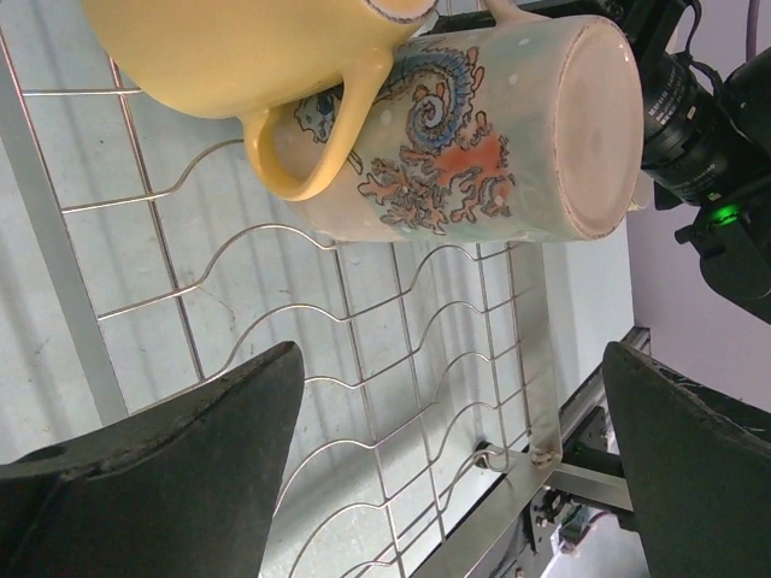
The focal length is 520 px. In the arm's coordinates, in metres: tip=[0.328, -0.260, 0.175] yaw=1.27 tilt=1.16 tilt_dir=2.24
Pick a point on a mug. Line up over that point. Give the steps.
Mug: at (225, 59)
Spot straight below the gripper: (180, 324)
Offset right in the picture ≈ -0.030 m, after correcting for the viewing angle (in raw pixels, the point is right of the landing spot)
Offset up in the picture ≈ 0.092 m
Picture right, in the arm's axes = (cos(yaw), sin(yaw)) = (cos(1.27), sin(1.27)) = (0.296, 0.955)
Picture up, in the arm's axes = (-sin(yaw), cos(yaw)) = (-0.955, 0.296)
Move = offset right × picture right + offset up × picture up = -0.030 × (0.296, 0.955) + 0.092 × (-0.955, 0.296) = (-0.097, -0.001) m
Target = tip + move = (0.328, -0.260) + (-0.097, -0.001) = (0.231, -0.261) m
Length of the move = √((-0.097)² + (-0.001)²) = 0.097 m
Lined up before moving (within 0.02 m)? 0.097 ≥ 0.02, so no
